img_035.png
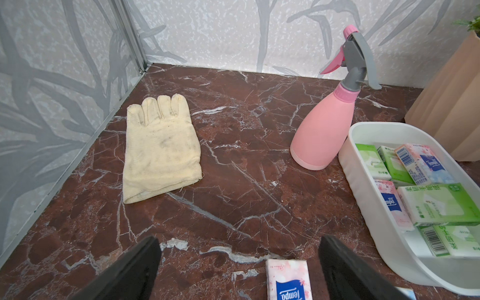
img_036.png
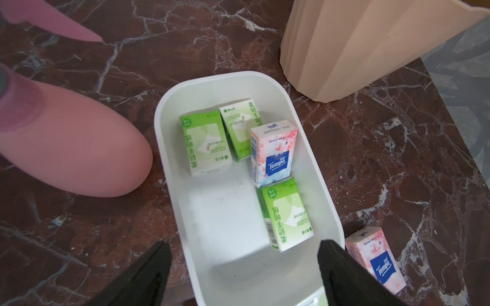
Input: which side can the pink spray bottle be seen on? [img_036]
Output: left
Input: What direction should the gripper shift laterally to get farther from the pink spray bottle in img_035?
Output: left
